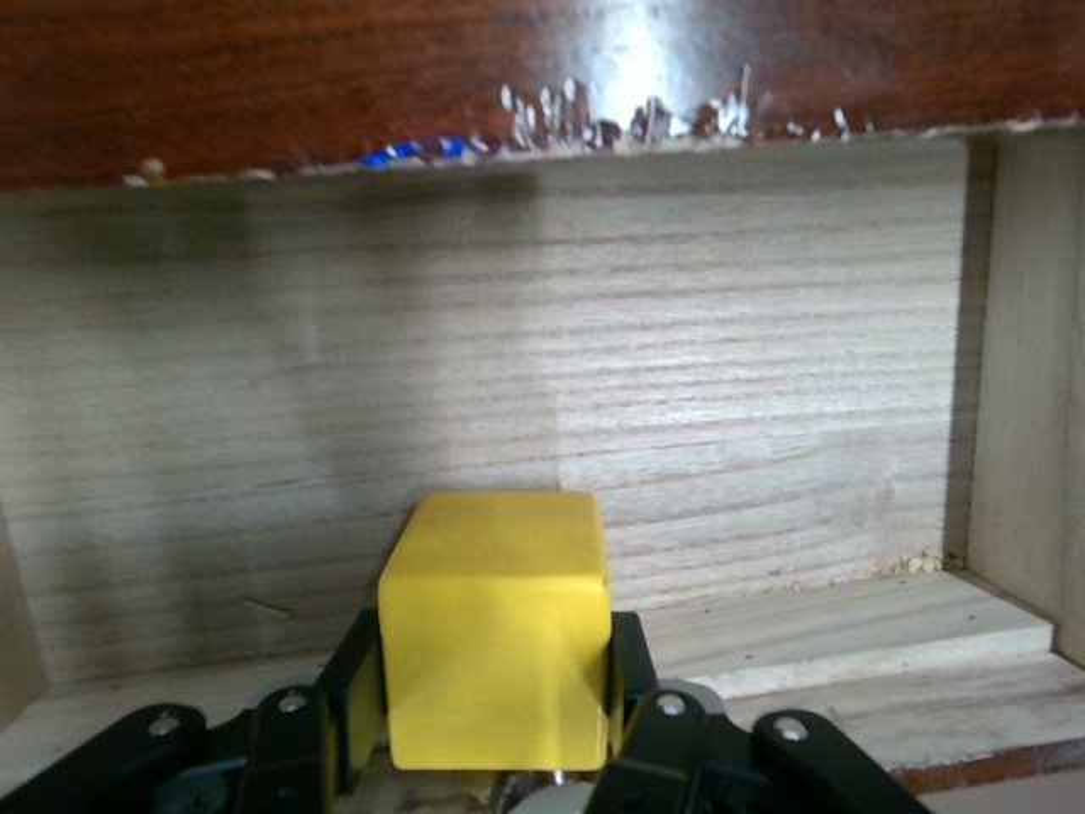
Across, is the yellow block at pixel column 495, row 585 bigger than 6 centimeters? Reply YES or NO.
NO

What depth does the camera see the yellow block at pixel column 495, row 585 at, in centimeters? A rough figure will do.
14 centimeters

